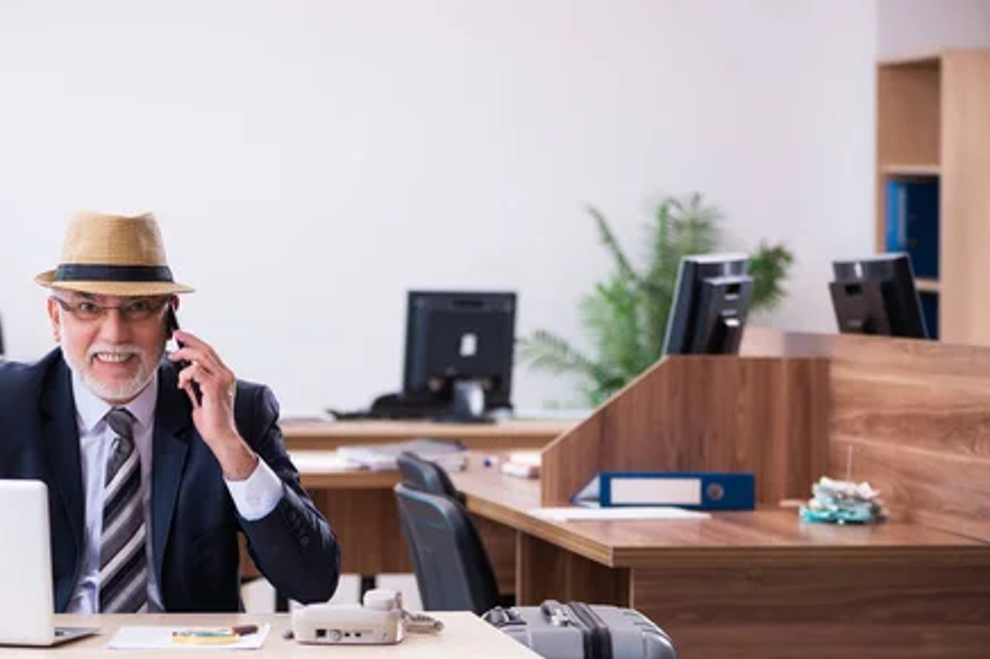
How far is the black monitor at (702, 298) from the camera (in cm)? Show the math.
Edges: (707, 254), (707, 354)
Real size ≈ 25.1 cm
Apparent size = 354 − 254 = 100 px
Focal length ≈ 2060 px
Distance from the camera = focal length × real size / apparent size = 2060 × 25.1 / 100 = 517.1 cm
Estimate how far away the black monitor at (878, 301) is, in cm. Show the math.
Edges: (830, 296), (918, 296)
Real size ≈ 21.7 cm
Apparent size = 918 − 830 = 88 px
Distance from the camera = focal length × real size / apparent size = 2060 × 21.7 / 88 = 508.0 cm
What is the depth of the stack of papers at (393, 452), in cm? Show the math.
Edges: (338, 455), (465, 454)
Real size ≈ 36.5 cm
Apparent size = √((465 − 338)² + (455 − 454)²) = 127 px
Distance from the camera = focal length × real size / apparent size = 2060 × 36.5 / 127 = 592.0 cm
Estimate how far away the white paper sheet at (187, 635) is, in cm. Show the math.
Edges: (112, 637), (267, 637)
Real size ≈ 21.7 cm
Apparent size = 267 − 112 = 155 px
Distance from the camera = focal length × real size / apparent size = 2060 × 21.7 / 155 = 288.4 cm
